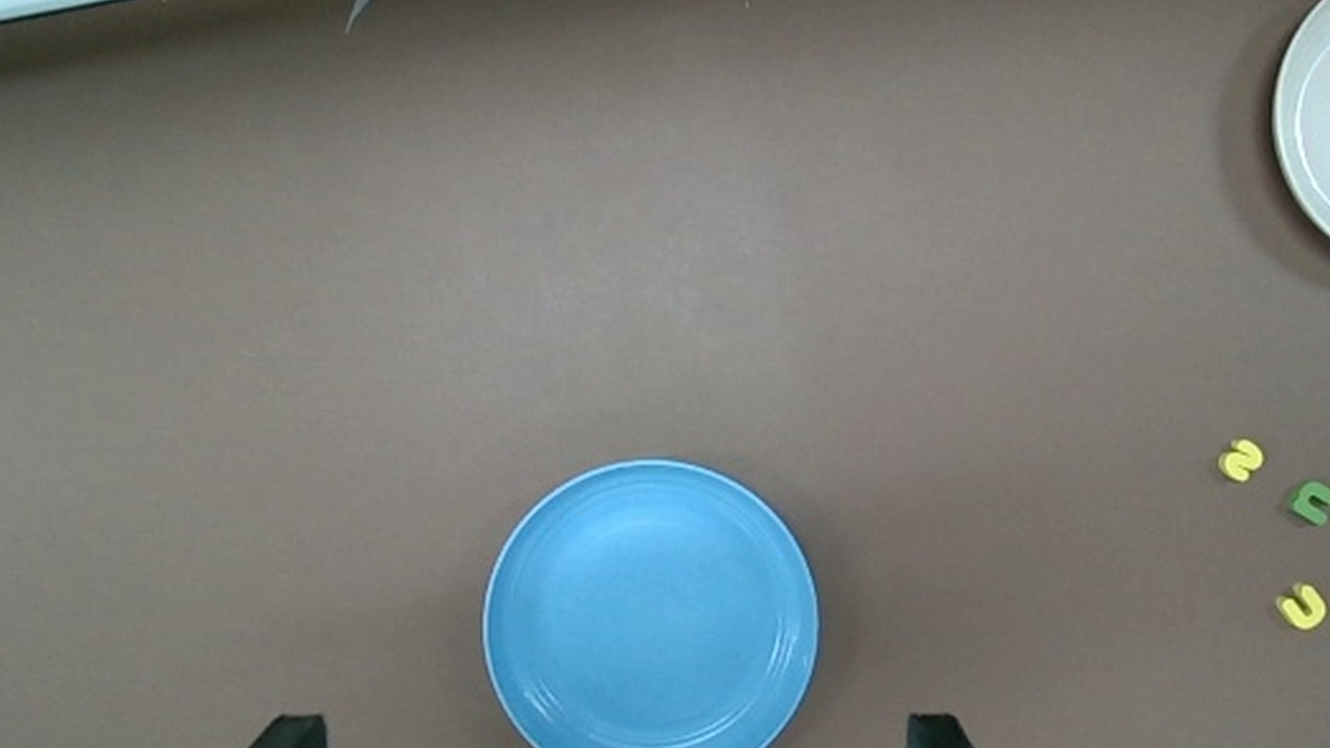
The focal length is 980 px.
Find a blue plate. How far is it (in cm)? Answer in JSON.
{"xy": [651, 607], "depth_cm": 59.8}
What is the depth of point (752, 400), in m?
0.607
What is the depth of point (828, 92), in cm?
61.1
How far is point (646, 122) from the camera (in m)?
0.608
